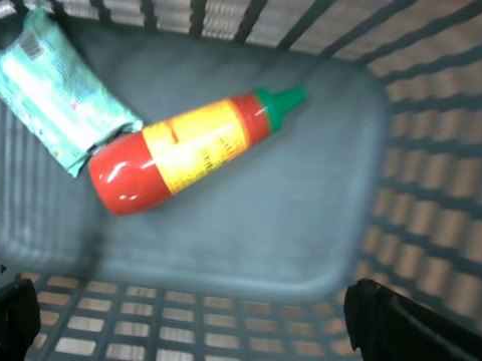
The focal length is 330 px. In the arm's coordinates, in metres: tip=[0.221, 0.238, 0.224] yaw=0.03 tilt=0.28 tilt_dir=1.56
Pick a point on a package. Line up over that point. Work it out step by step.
Package: pixel (36, 73)
Spot straight below the gripper: (192, 187)
Offset right in the image: about -0.121 m
Offset up in the image: about 0.089 m
Image right, in the arm's axes = (cos(yaw), sin(yaw)) = (cos(0.03), sin(0.03)) = (1.000, 0.030)
Image up, in the arm's axes = (-sin(yaw), cos(yaw)) = (-0.030, 1.000)
Move = offset right * image right + offset up * image up = -0.121 * (1.000, 0.030) + 0.089 * (-0.030, 1.000) = (-0.124, 0.085) m
Target = tip + move = (0.221, 0.238) + (-0.124, 0.085) = (0.097, 0.323) m
Distance to move = sqrt((-0.124)^2 + 0.085^2) = 0.150 m
Lined up already (within 0.02 m)? 0.150 >= 0.02, so no
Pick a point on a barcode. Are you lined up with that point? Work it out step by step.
Barcode: pixel (29, 41)
Spot straight below the gripper: (192, 187)
Offset right in the image: about -0.126 m
Offset up in the image: about 0.113 m
Image right, in the arm's axes = (cos(yaw), sin(yaw)) = (cos(0.03), sin(0.03)) = (1.000, 0.030)
Image up, in the arm's axes = (-sin(yaw), cos(yaw)) = (-0.030, 1.000)
Move = offset right * image right + offset up * image up = -0.126 * (1.000, 0.030) + 0.113 * (-0.030, 1.000) = (-0.129, 0.109) m
Target = tip + move = (0.221, 0.238) + (-0.129, 0.109) = (0.092, 0.347) m
Distance to move = sqrt((-0.129)^2 + 0.109^2) = 0.169 m
Lined up (within 0.02 m)? 0.169 >= 0.02, so no
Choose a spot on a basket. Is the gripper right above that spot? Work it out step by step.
Basket: pixel (375, 190)
Spot straight below the gripper: (192, 187)
Offset right in the image: about 0.166 m
Offset up in the image: about -0.007 m
Image right, in the arm's axes = (cos(yaw), sin(yaw)) = (cos(0.03), sin(0.03)) = (1.000, 0.030)
Image up, in the arm's axes = (-sin(yaw), cos(yaw)) = (-0.030, 1.000)
Move = offset right * image right + offset up * image up = 0.166 * (1.000, 0.030) + (-0.007) * (-0.030, 1.000) = (0.166, -0.002) m
Target = tip + move = (0.221, 0.238) + (0.166, -0.002) = (0.387, 0.236) m
Distance to move = sqrt(0.166^2 + (-0.002)^2) = 0.166 m
Lined up (within 0.02 m)? 0.166 >= 0.02, so no
